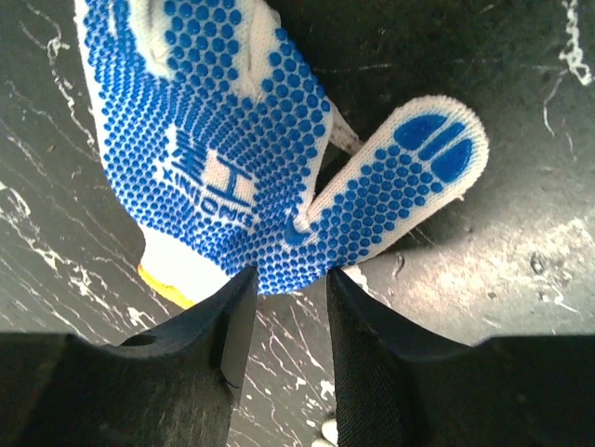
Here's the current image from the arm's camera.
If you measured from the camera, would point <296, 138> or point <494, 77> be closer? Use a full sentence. Checking point <296, 138> against point <494, 77>, the one with less depth is point <494, 77>.
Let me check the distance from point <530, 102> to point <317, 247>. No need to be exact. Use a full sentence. Taking depth into account, point <530, 102> and point <317, 247> are 3 in apart.
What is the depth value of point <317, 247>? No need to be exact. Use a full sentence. Point <317, 247> sits 5 in from the camera.
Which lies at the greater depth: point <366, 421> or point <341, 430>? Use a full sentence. For point <366, 421> versus point <341, 430>, the deeper object is point <341, 430>.
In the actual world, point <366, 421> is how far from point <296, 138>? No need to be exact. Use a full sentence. From point <366, 421> to point <296, 138> it is 3 in.
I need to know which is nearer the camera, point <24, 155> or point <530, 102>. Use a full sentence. Looking at point <24, 155> and point <530, 102>, the camera sits closer to point <530, 102>.
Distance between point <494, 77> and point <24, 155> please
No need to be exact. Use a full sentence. A string stretched from point <494, 77> to point <24, 155> would measure 9 in.
